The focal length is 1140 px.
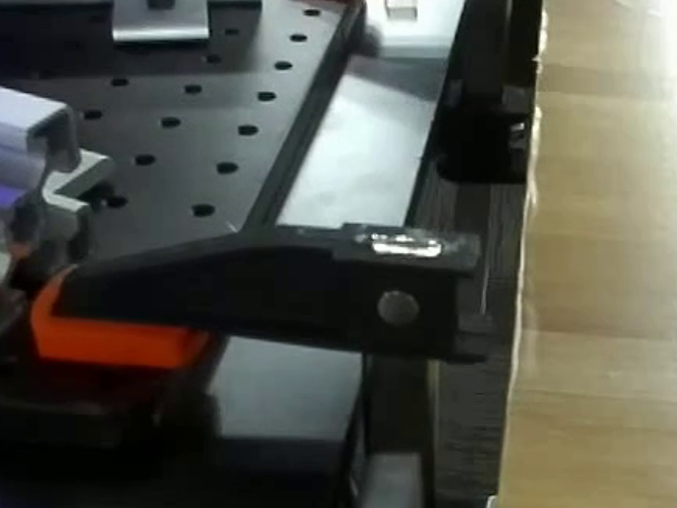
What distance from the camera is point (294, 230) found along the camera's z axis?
0.27 metres

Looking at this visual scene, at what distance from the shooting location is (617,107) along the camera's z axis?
17.40 inches

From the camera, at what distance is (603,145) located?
415mm

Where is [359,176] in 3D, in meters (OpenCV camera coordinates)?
(0.008, -0.025, 0.379)

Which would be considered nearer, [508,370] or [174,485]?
[174,485]

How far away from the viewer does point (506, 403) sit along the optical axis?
297 mm

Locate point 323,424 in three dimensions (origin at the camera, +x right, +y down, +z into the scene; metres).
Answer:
(-0.003, 0.042, 0.278)

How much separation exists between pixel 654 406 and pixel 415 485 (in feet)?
0.54

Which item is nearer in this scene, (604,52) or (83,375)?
(83,375)

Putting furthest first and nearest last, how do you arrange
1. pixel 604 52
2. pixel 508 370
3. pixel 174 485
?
pixel 604 52
pixel 508 370
pixel 174 485

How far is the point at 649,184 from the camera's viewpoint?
1.281 ft

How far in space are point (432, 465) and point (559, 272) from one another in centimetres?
8.6

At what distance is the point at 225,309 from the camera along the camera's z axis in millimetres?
269

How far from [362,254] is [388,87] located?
18.6cm

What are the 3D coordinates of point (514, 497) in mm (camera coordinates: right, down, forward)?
(42, 58, 265)

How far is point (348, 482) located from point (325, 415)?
0.02 metres

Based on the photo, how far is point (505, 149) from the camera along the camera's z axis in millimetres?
462

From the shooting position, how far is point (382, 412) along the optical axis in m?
0.28

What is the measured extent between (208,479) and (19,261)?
75mm

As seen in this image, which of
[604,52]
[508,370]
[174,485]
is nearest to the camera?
[174,485]

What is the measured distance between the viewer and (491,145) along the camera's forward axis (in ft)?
1.52

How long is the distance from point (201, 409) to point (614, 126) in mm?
215

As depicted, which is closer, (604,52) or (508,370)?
(508,370)
